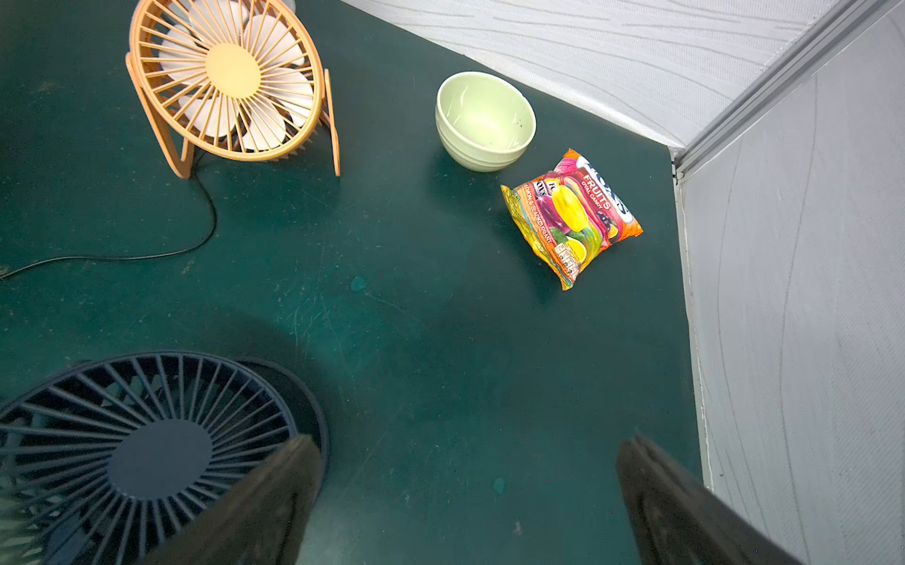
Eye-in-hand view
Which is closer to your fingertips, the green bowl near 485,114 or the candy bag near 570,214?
the candy bag

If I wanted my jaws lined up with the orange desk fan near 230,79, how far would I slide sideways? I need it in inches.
7.7 in to the left

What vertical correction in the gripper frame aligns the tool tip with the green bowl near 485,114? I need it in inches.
3.1 in up

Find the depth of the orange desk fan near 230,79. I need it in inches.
10.4 in

